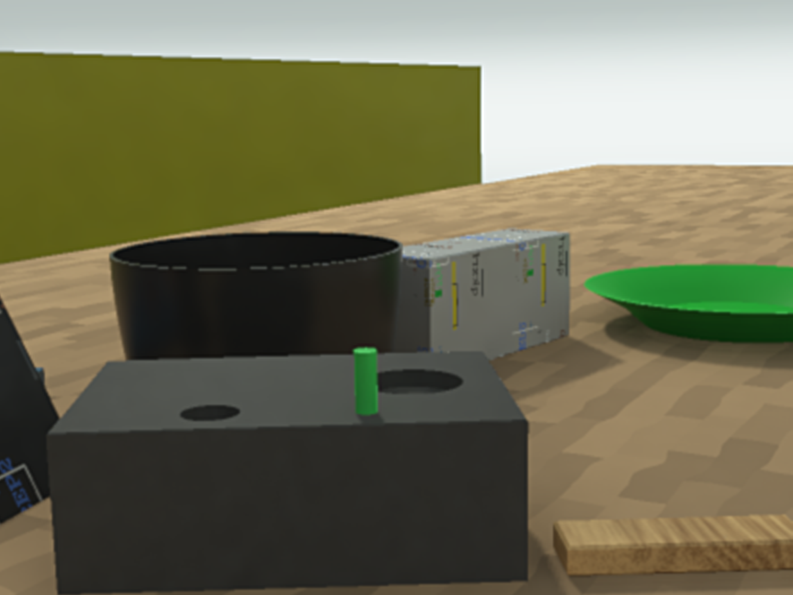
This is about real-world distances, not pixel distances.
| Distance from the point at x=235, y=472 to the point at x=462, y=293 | 23.5 cm |
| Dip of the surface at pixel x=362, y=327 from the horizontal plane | 83 deg |
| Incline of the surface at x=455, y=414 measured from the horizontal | 2 deg |
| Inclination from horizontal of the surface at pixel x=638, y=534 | 1 deg |
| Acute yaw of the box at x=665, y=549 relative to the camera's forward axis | 87 deg |
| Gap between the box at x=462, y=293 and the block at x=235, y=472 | 12.8 cm |
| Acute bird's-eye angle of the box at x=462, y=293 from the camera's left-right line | 50 deg |
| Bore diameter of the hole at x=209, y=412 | 1.5 cm |
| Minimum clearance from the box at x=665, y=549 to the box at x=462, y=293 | 18.5 cm |
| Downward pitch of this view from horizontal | 10 deg |
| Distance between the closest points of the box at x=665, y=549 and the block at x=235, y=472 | 1.0 cm |
